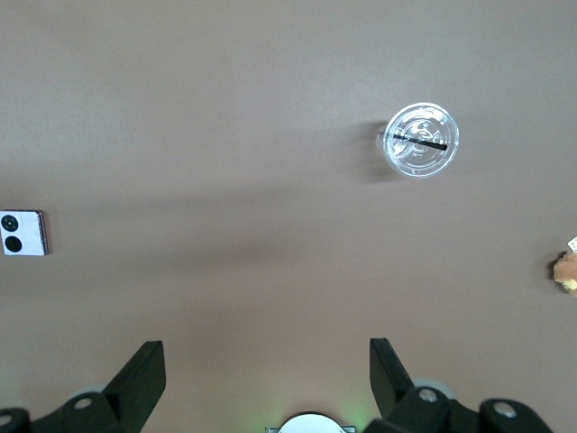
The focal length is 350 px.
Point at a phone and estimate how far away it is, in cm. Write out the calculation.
Location: (22, 230)
Opposite edges: (24, 210), (24, 255)
Apparent size = 255 − 210 = 45 px
Real size ≈ 8.6 cm
Distance = focal length × real size ÷ apparent size = 350 × 8.6 ÷ 45 = 66.9 cm
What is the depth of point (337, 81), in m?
0.568
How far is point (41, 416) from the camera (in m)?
0.742
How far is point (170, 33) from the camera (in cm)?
56.5
